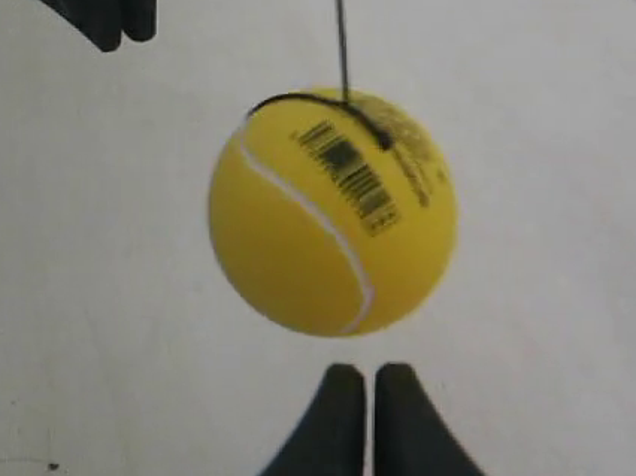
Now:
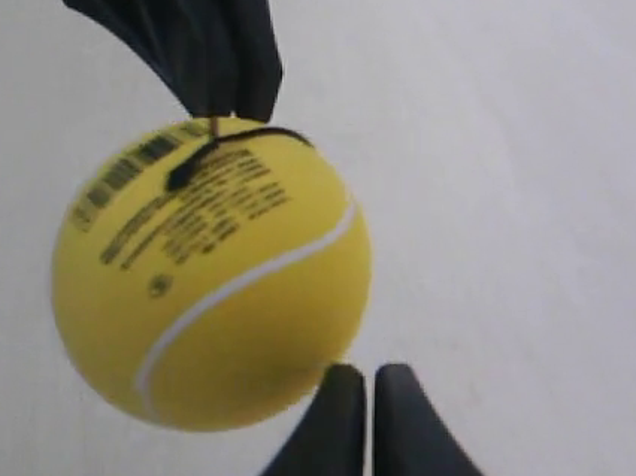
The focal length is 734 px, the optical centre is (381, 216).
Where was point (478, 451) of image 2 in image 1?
[417, 319]
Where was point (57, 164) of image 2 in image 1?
[31, 150]
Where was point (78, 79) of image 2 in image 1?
[35, 79]
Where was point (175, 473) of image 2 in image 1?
[177, 364]
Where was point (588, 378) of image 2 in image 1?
[501, 258]
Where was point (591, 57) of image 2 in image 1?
[489, 14]
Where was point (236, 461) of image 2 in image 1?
[225, 350]
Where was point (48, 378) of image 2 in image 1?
[58, 311]
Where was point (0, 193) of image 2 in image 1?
out of view
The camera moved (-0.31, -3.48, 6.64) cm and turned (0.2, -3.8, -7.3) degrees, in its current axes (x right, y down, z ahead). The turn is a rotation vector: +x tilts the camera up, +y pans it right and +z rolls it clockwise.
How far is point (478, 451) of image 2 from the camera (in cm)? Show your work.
Match in image 1: (417, 319)
Lens distortion: small
Corrected for the turn = (417, 319) rotated by (-0.2, 3.8, 7.3) degrees = (452, 329)
Shift in y = 329 - 451 = -122 px
Pixels from centre = 329 - 216 = 113 px
Depth = (focal length * move down - pixels from centre * move ahead) / shift = (734 * (-3.48) - 113 * 6.64) / (-122) = (-2554.32 - 750.32) / (-122) = -3304.64 / (-122) = 27.1 cm
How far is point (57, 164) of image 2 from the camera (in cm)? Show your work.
Match in image 1: (31, 150)
Lens distortion: small
Corrected for the turn = (31, 150) rotated by (-0.2, 3.8, 7.3) degrees = (100, 115)
Shift in y = 115 - 164 = -49 px
Pixels from centre = 115 - 216 = -101 px
Depth = (focal length * move down - pixels from centre * move ahead) / shift = (734 * (-3.48) - (-101) * 6.64) / (-49) = (-2554.32 - (-670.64)) / (-49) = -1883.68 / (-49) = 38.4 cm
